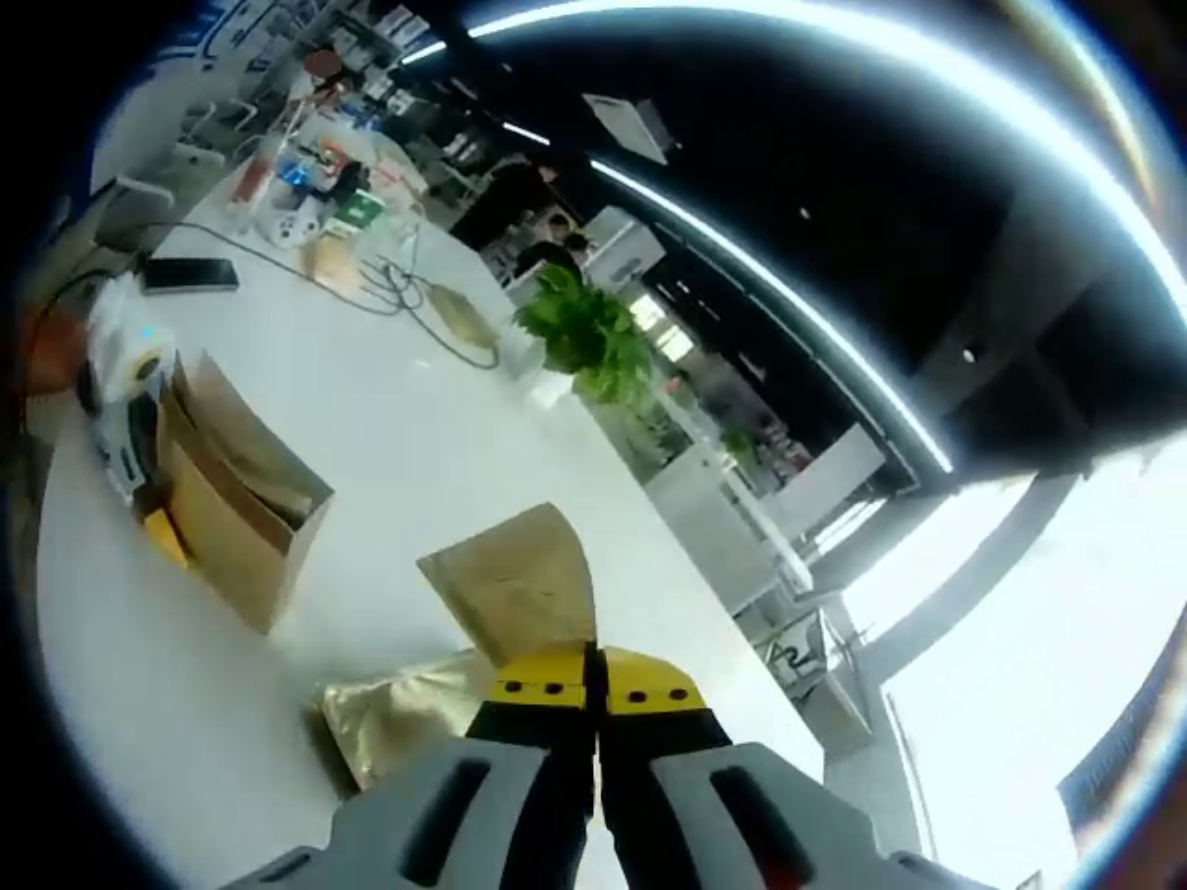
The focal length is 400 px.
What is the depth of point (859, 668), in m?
1.688
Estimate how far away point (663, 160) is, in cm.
321.2
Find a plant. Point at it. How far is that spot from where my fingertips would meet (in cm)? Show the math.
Where the fingertips would meet: at (642, 617), depth ~ 12.8 cm
Plant: at (596, 343), depth ~ 79.9 cm
Ahead = object depth - fingertip depth = 79.9 - 12.8 = 67.1 cm
Right of the fingertips ~ -3.9 cm
Down from the fingertips ~ -28.9 cm
Total distance = sqrt(ahead**2 + right**2 + down**2) = sqrt(67.1**2 + (-3.9)**2 + (-28.9)**2) = 73.2 cm
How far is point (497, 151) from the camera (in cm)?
455.6
